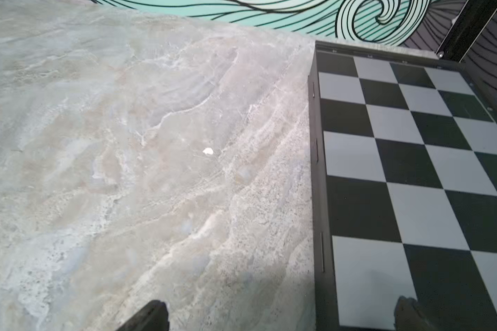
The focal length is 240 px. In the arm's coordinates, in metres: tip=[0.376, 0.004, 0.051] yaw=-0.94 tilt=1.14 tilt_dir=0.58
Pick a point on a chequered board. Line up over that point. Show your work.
Chequered board: at (424, 173)
Where the gripper would land: (268, 329)
Gap right in the picture ≈ 0.100 m
Gap up in the picture ≈ 0.082 m
Picture right, in the arm's axes = (cos(yaw), sin(yaw)) = (cos(-0.94), sin(-0.94)) = (0.590, -0.808)
Picture up, in the arm's axes = (-sin(yaw), cos(yaw)) = (0.808, 0.590)
Move = gap right * picture right + gap up * picture up = 0.100 * (0.590, -0.808) + 0.082 * (0.808, 0.590) = (0.125, -0.032) m
Target = tip + move = (0.376, 0.004) + (0.125, -0.032) = (0.501, -0.028) m
Length of the move = sqrt(0.125^2 + (-0.032)^2) = 0.129 m
Already lined up (within 0.02 m)? 0.129 >= 0.02, so no
